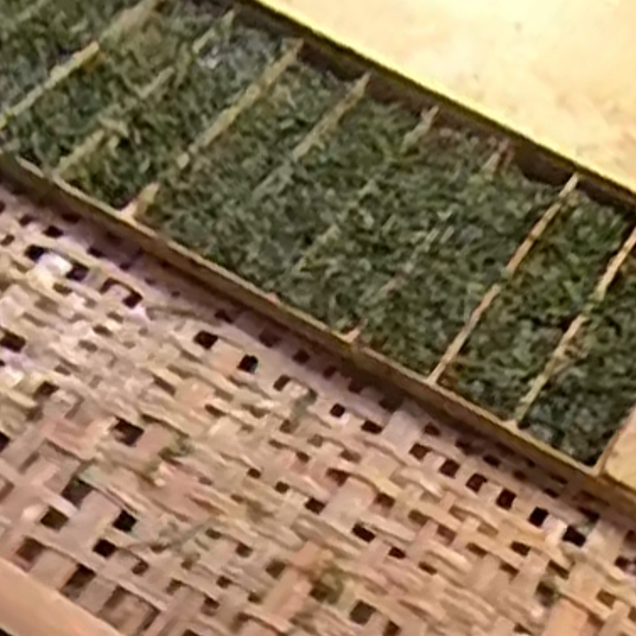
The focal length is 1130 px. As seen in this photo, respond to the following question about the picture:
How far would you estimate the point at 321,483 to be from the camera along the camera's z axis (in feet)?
2.25

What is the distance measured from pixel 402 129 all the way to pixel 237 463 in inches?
11.49

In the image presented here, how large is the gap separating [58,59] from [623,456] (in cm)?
49.2

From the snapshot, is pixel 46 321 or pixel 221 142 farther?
pixel 221 142

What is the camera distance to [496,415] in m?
0.70

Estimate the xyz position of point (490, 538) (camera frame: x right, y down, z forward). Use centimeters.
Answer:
(10.4, 13.4, 66.8)

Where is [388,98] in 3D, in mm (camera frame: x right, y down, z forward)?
(53, -160, 852)

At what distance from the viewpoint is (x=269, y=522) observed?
0.67 meters

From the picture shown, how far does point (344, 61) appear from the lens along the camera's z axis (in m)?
0.86

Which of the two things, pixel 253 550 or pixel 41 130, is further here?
pixel 41 130

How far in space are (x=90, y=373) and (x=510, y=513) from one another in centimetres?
27.8

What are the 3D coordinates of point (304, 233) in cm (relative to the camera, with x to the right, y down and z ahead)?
(-0.8, -5.6, 77.2)

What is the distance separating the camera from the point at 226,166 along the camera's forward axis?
0.81m

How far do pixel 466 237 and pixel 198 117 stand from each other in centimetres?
21.0

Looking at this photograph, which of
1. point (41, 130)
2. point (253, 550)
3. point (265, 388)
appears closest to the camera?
point (253, 550)

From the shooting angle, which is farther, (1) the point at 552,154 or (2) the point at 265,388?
(1) the point at 552,154

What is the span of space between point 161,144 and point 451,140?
0.673 ft

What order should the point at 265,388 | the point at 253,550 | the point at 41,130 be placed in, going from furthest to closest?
the point at 41,130 > the point at 265,388 > the point at 253,550

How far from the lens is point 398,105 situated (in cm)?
84.9

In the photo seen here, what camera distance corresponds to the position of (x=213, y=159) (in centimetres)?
81.1

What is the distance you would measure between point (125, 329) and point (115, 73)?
21.3 cm

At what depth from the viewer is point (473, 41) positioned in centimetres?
87.3

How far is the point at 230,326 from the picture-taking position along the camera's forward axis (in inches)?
29.55
